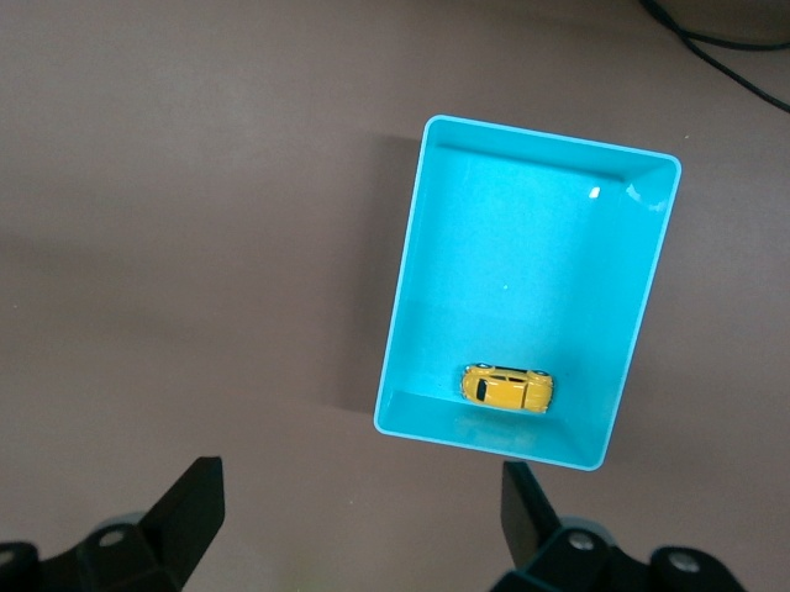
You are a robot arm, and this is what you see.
(1) To reach the bin at 400,296, how far do I go left or right, up or down, forward or back (cm)? Leave out the unit. Count left and up and forward as positive.
Solution: (-1.6, 2.7, 29.6)
(2) gripper has to go right for the car at 509,389? Write 1 for yes and 0 for no.
Solution: 1
(3) Suppose you drive the end effector forward by 22 centimetres. Would you still come up short of the car at 509,389? Write 1 for yes and 0 for no.
Solution: 1
